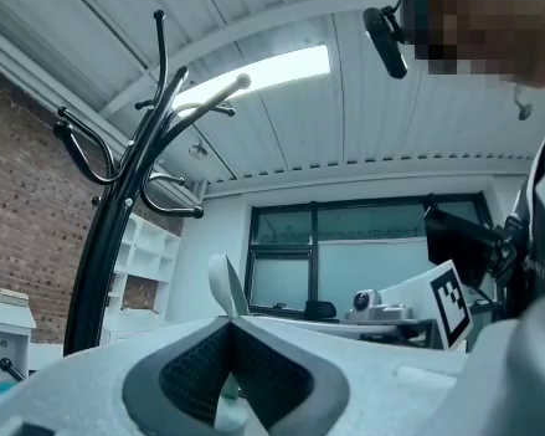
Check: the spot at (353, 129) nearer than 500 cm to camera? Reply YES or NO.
YES
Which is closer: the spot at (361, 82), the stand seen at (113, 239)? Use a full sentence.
Of the spot at (361, 82) and the stand seen at (113, 239), the one in front from the camera's view is the stand seen at (113, 239).
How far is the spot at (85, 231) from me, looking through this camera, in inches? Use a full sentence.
Looking through the camera, the spot at (85, 231) is about 52.1 in away.
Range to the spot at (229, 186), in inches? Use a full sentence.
The distance from the camera to the spot at (229, 186) is 111.3 in.
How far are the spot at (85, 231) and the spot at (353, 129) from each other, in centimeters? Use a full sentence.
The segment joining the spot at (85, 231) and the spot at (353, 129) has a length of 303.2 cm.
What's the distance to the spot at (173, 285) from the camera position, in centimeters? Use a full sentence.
The distance between the lens and the spot at (173, 285) is 236.4 cm.
